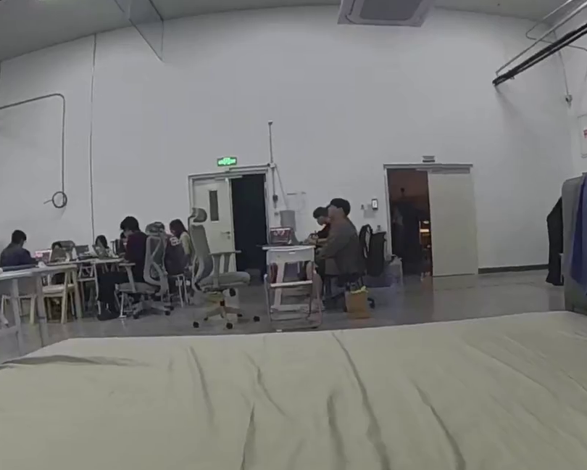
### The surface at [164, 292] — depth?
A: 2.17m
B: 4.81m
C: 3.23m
B: 4.81m

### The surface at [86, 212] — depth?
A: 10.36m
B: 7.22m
B: 7.22m

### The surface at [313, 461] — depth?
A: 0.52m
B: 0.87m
A: 0.52m

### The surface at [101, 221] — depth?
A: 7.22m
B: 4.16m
A: 7.22m

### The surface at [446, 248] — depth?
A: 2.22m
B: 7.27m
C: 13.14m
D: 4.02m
B: 7.27m

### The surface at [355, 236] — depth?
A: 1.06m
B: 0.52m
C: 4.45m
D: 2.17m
C: 4.45m

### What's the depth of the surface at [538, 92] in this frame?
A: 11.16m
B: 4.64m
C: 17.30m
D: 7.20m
D: 7.20m

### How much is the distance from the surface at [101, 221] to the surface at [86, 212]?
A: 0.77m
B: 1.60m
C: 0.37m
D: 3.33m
C: 0.37m

